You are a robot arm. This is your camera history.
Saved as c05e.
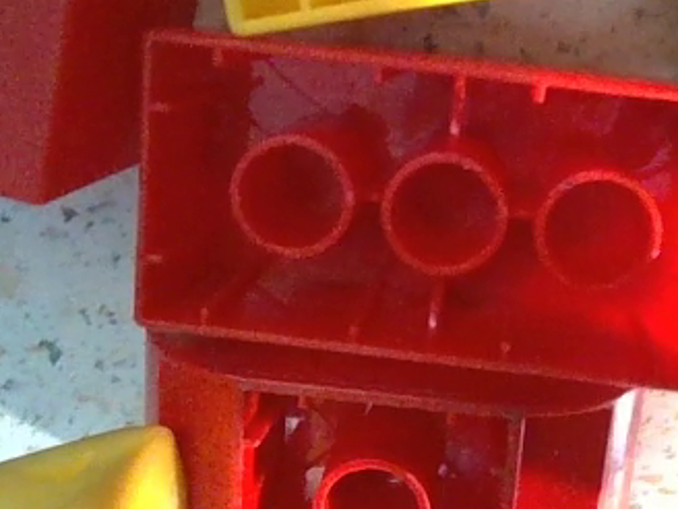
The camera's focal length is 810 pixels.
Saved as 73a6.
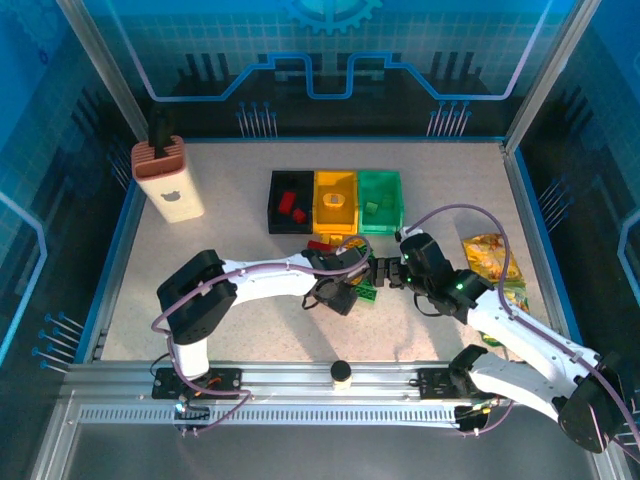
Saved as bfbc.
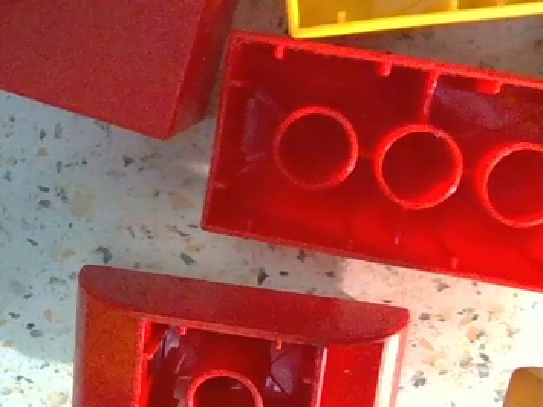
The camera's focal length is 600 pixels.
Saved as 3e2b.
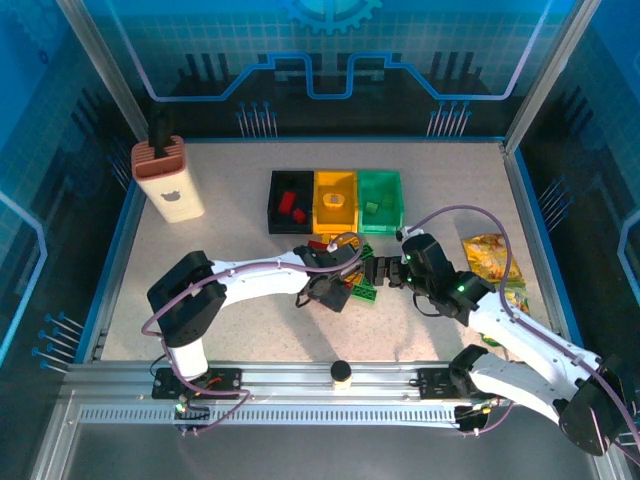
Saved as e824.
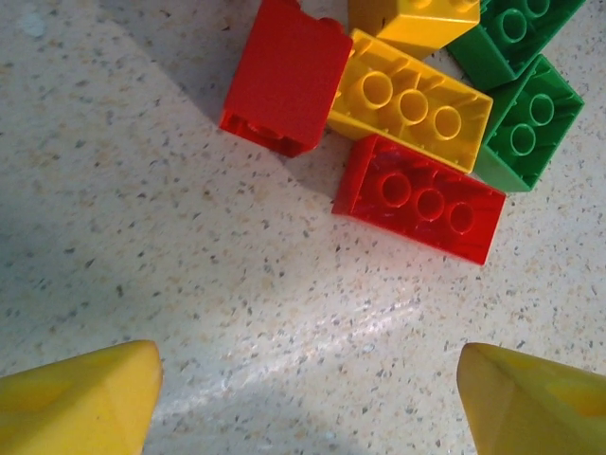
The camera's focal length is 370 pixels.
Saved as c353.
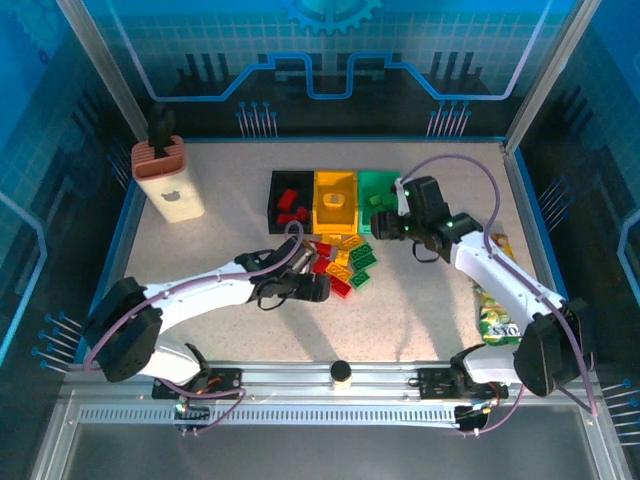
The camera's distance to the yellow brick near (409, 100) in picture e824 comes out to 0.14 metres.
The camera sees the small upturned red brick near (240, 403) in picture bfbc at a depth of 0.11 metres.
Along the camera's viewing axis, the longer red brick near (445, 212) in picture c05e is 0.09 metres out.
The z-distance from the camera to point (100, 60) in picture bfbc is 0.08 metres.
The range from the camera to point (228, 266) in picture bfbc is 0.12 metres.
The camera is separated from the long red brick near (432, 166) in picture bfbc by 0.09 metres.
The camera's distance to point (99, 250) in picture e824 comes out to 0.13 metres.
